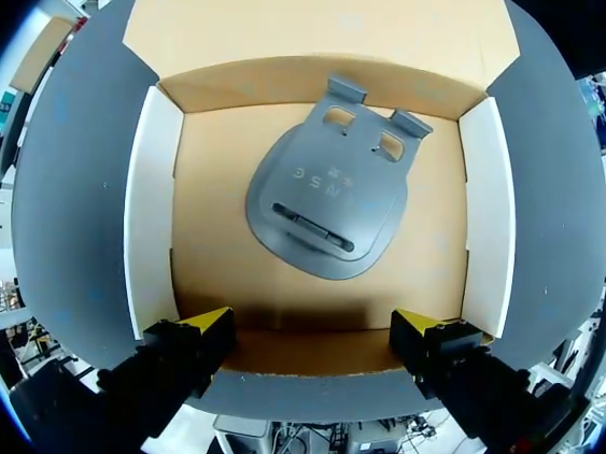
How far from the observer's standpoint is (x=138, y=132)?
0.09 m

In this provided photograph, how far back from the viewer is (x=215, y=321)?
3.35 inches

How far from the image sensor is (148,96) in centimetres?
8.8

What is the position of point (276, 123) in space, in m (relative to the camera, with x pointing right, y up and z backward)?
(-0.016, 0.061, -0.122)

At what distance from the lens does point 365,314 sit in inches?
4.65

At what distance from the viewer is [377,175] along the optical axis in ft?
0.34

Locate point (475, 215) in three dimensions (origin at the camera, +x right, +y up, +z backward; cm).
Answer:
(10.1, 0.7, -10.6)

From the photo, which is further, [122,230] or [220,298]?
[220,298]

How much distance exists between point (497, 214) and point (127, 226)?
190 mm

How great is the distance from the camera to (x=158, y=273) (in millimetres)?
115

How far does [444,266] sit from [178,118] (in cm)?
19.1

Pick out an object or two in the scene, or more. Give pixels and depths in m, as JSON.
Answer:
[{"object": "dark grey metal phone stand", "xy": [328, 198], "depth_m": 0.104}]

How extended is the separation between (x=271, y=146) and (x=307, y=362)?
0.11m

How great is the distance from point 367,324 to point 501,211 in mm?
97

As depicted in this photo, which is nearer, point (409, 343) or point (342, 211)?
point (409, 343)

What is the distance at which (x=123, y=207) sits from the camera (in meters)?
0.09

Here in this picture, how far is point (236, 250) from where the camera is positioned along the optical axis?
0.401 feet

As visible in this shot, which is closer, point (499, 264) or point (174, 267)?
point (499, 264)
